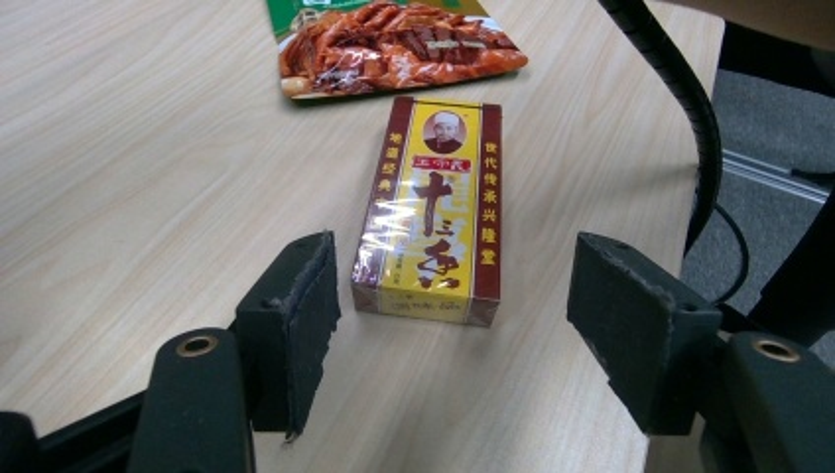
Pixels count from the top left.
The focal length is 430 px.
Operator: Tell me if the red-and-yellow seasoning box would slide into a 4 centimetres opening without touching the sides.
Robot: nope
Operator: The packet located at (361, 46) or the red-and-yellow seasoning box: which one is farther away from the camera? Tell me briefly.
Robot: The packet is further.
